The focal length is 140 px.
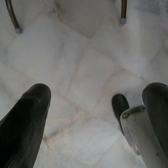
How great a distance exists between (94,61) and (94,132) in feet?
1.032

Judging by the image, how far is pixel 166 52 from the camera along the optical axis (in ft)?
1.931

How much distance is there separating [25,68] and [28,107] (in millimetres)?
625

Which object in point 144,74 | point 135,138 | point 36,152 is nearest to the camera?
point 36,152

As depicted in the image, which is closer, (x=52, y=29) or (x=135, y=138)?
(x=135, y=138)

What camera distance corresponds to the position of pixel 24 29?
634mm

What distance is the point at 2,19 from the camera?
64.1cm

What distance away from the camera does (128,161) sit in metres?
0.617

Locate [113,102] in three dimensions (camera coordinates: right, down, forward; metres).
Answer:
(0.126, 0.079, 0.606)

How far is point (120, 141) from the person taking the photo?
616 millimetres

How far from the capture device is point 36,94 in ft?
0.271

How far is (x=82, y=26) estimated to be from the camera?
2.005ft

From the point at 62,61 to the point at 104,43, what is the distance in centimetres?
20.1

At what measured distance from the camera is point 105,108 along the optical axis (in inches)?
24.33

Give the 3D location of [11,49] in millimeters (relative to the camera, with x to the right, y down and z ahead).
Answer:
(-330, -155, 648)

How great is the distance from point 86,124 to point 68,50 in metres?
0.338

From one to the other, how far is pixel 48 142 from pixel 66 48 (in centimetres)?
43.5

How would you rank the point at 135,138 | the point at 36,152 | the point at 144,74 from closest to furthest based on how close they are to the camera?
the point at 36,152 < the point at 135,138 < the point at 144,74

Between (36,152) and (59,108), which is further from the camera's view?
(59,108)

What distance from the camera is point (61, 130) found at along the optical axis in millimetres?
645

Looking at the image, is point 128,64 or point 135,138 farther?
point 128,64

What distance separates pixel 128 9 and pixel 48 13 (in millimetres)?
346

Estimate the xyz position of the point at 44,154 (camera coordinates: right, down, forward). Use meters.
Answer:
(-0.184, 0.327, 0.662)
